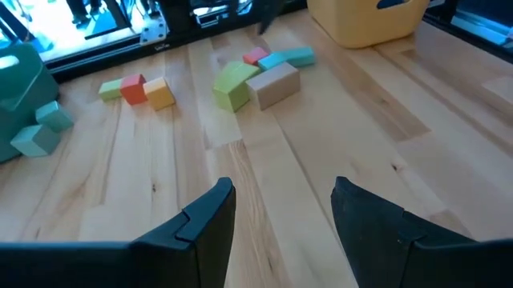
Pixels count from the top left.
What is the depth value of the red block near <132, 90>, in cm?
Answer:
Roughly 36.6cm
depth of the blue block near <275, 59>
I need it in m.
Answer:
Roughly 0.338m
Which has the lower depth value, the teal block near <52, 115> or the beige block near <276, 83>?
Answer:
The beige block
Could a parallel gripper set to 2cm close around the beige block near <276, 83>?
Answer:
No
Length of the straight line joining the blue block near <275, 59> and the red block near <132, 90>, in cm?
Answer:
Roughly 20.5cm
